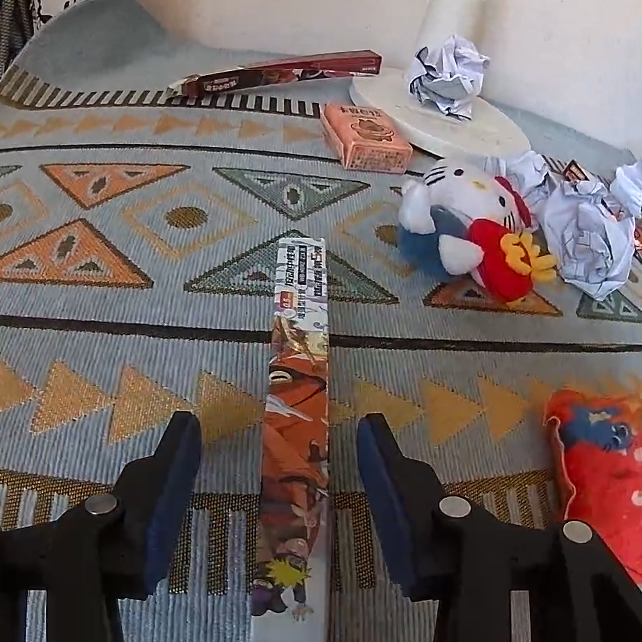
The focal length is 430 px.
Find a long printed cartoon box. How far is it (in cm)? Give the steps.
Location: (296, 462)
Opposite edges: (259, 485), (328, 489)
Size in pixels = sqrt((328 - 259)^2 + (489 - 485)^2) = 69 px
Real size ≈ 1.7 cm
Depth = focal length * real size / size in pixels = 430 * 1.7 / 69 = 10.6 cm
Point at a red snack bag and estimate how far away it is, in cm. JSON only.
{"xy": [611, 483], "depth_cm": 10.5}
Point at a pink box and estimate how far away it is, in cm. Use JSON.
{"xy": [368, 135], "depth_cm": 22.7}
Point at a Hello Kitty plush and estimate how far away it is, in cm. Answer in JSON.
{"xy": [472, 225], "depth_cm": 16.5}
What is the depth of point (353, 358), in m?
0.155
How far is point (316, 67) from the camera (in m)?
0.284
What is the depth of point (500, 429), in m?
0.142
